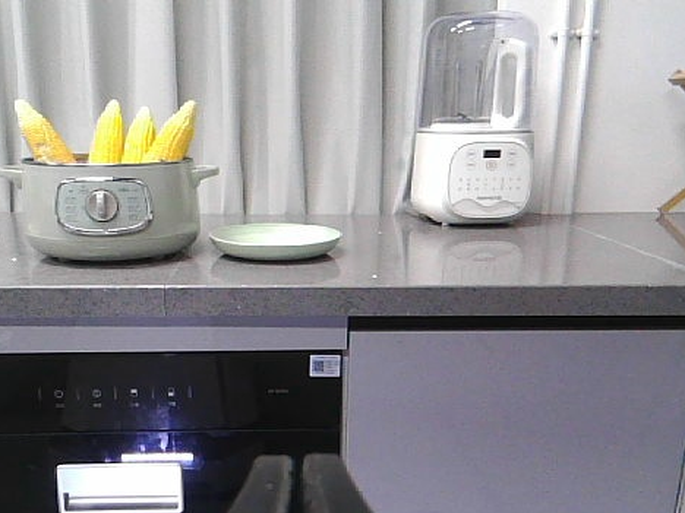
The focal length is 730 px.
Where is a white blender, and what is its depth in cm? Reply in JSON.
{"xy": [473, 139], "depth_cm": 125.1}
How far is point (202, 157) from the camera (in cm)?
145.6
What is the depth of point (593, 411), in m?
0.949
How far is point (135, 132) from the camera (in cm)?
109.5
